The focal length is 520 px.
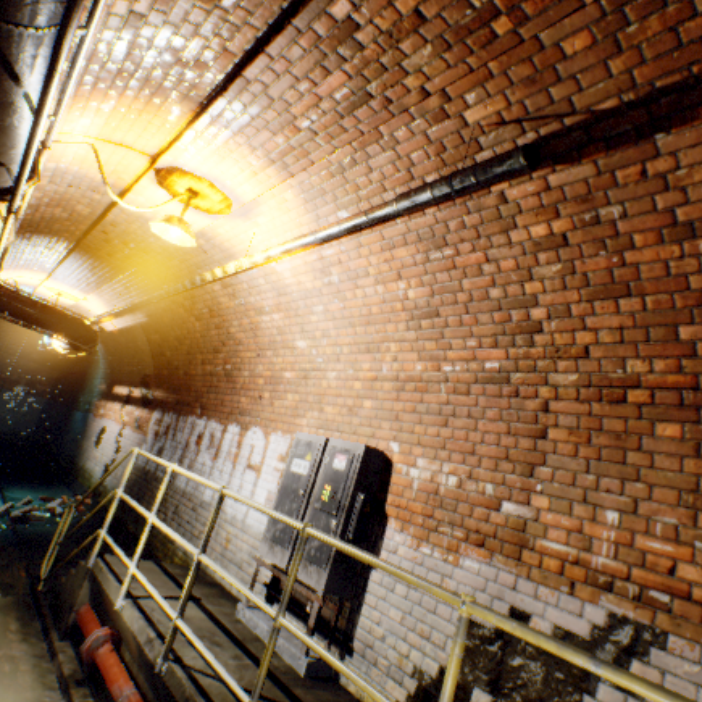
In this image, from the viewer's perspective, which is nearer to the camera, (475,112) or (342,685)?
(475,112)

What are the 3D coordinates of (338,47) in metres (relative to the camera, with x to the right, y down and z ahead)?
(-0.07, -1.68, 2.84)

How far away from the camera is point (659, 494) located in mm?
2908

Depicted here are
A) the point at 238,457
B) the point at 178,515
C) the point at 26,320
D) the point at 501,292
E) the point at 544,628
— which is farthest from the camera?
the point at 26,320

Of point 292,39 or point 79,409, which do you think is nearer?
point 292,39

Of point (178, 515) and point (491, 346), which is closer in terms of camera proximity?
point (491, 346)

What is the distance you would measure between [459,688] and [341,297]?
3423 millimetres

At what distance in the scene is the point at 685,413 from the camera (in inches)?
113

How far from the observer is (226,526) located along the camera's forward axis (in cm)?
673

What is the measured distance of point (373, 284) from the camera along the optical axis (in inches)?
188

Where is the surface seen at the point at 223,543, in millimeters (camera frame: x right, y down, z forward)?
(-1610, 2437, 6636)

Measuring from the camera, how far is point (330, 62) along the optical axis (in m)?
2.96

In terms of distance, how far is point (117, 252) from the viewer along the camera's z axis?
772 centimetres

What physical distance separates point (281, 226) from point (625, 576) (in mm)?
4105

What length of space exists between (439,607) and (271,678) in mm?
1410

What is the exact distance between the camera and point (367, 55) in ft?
9.29

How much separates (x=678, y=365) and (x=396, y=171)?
2.26 meters

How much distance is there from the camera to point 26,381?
18.1 meters

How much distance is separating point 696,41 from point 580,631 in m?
3.09

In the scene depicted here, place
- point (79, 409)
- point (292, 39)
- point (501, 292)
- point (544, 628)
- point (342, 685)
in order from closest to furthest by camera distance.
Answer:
1. point (292, 39)
2. point (544, 628)
3. point (501, 292)
4. point (342, 685)
5. point (79, 409)

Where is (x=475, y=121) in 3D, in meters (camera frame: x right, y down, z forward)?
(0.76, -1.39, 3.10)

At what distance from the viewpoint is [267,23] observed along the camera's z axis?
2968 mm

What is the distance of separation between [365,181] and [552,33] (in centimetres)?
180
